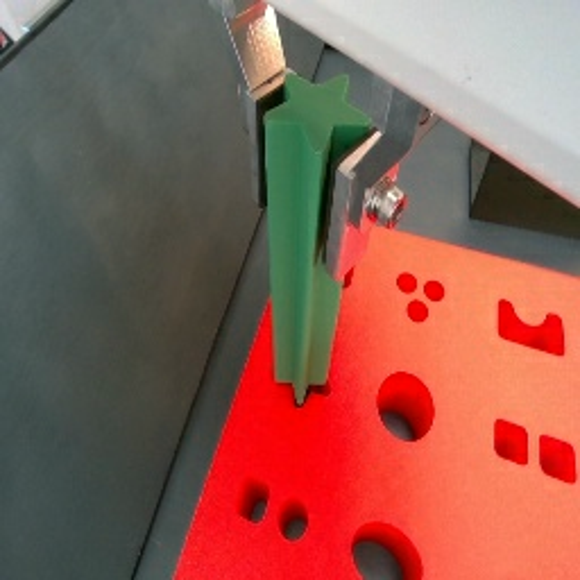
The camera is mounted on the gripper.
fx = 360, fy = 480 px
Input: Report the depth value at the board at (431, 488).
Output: 0.203 meters
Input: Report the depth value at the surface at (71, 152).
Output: 0.256 meters
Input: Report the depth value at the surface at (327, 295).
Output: 0.169 meters
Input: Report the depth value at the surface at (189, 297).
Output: 0.301 meters
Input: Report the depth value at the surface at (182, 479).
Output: 0.265 meters
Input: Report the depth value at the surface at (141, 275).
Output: 0.276 meters
